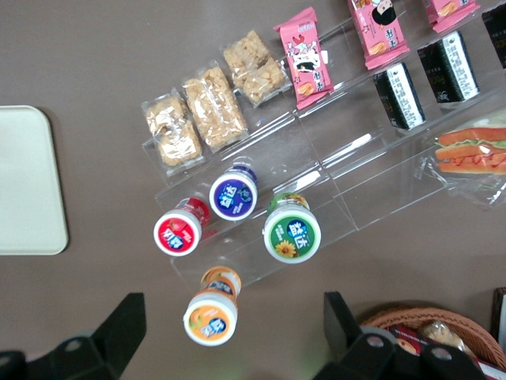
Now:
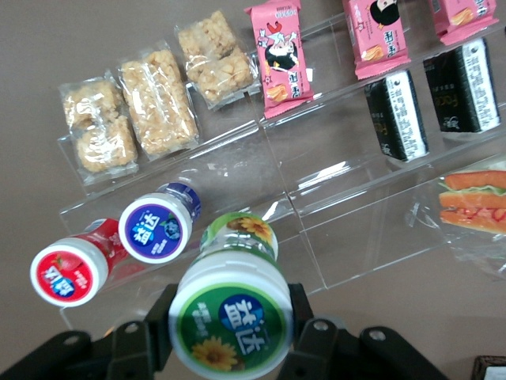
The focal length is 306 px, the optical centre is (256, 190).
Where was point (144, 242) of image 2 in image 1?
[227, 206]
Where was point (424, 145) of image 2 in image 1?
[421, 115]
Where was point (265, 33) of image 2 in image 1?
[292, 45]
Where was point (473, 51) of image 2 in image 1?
[451, 41]
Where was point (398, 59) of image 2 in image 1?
[398, 49]
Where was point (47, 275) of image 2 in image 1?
[164, 235]
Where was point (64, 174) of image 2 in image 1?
[146, 171]
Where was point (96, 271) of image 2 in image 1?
[196, 229]
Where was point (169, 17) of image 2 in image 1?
[214, 40]
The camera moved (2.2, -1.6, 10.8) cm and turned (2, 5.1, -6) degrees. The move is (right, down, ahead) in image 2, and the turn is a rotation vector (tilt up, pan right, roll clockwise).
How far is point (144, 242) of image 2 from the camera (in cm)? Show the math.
Same point in image 1: (227, 206)
Lens distortion: small
With the camera's turn undone = (227, 206) rotated by (-2, -5.1, 6) degrees = (197, 212)
Parallax in x = 197 - 144 = 53 px
Pixels from centre = 197 - 256 = -59 px
Depth = (focal length * move right - pixels from centre * move ahead) / parallax = (306 * 2.2 - (-59) * 10.8) / 53 = (673.2 - (-637.2)) / 53 = 1310.4 / 53 = 24.7 cm
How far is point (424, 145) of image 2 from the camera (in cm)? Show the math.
Same point in image 1: (421, 115)
Lens distortion: small
With the camera's turn undone = (421, 115) rotated by (-2, -5.1, 6) degrees = (392, 145)
Parallax in x = 392 - 424 = -32 px
Pixels from centre = 392 - 256 = 136 px
Depth = (focal length * move right - pixels from centre * move ahead) / parallax = (306 * 2.2 - 136 * 10.8) / (-32) = (673.2 - 1468.8) / (-32) = -795.6 / (-32) = 24.9 cm
